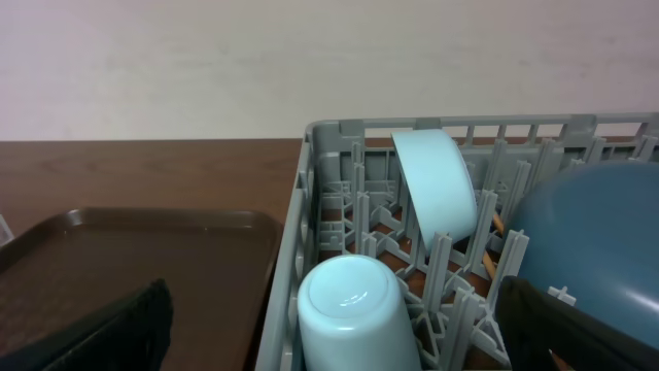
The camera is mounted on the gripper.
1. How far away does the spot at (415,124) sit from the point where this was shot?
roughly 41.0 cm
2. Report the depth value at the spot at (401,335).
roughly 17.0 cm
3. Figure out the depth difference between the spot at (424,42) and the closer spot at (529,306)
roughly 44.5 cm
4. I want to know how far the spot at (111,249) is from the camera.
roughly 36.7 cm
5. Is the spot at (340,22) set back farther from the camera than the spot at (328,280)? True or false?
true
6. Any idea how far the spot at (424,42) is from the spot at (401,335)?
roughly 48.0 cm
